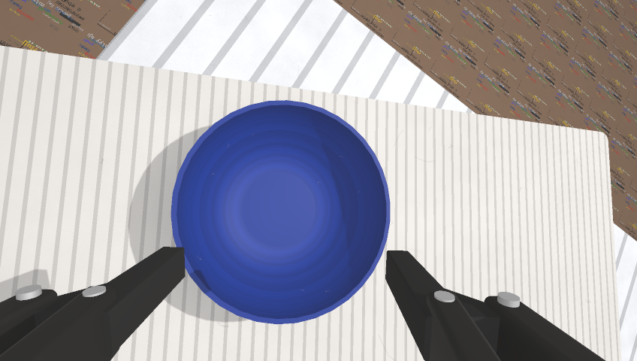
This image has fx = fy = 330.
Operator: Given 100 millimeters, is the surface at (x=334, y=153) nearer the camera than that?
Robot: No
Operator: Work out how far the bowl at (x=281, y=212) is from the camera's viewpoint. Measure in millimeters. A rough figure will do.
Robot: Around 242 millimeters
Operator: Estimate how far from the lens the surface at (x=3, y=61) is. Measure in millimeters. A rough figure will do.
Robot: Around 203 millimeters
